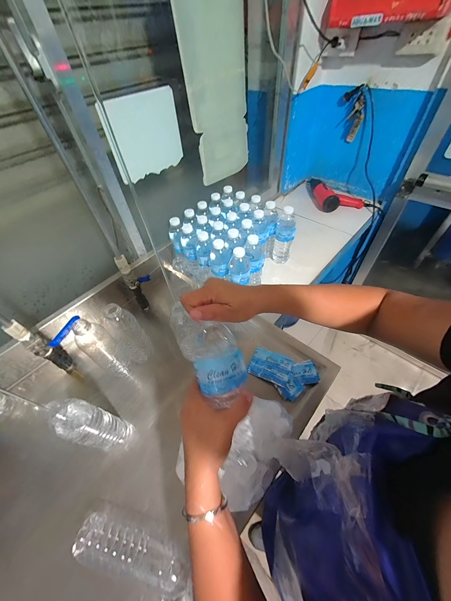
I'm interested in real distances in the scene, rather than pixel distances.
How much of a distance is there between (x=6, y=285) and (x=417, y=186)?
1.341m

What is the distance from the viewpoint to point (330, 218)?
3.293 feet

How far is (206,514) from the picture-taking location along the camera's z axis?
0.257 metres

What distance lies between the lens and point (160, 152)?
634mm

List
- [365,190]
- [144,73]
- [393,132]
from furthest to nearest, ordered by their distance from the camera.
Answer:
[365,190], [393,132], [144,73]

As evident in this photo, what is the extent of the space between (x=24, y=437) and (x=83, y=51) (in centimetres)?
104.9

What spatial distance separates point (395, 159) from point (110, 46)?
1.068m

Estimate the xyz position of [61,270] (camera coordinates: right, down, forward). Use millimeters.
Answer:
(-452, -84, 637)

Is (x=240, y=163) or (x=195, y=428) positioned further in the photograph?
(x=240, y=163)

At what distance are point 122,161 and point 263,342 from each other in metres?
0.588

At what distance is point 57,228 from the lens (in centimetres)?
74.3

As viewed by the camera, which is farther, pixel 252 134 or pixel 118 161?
pixel 252 134

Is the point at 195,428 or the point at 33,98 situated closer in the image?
the point at 195,428

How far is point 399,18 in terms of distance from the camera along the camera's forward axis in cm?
65.0

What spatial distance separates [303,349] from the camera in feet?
1.959

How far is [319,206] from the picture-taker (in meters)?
1.036

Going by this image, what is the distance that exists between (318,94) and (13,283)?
123.2 cm

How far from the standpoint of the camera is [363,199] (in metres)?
1.064

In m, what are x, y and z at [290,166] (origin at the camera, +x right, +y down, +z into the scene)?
(0.323, -0.660, 1.141)

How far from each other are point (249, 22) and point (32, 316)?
1.197m

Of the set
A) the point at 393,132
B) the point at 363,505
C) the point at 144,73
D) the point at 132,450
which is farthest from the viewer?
the point at 393,132

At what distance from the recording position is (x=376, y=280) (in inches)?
77.27

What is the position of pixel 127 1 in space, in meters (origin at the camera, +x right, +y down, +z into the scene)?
(-0.262, -0.796, 0.616)
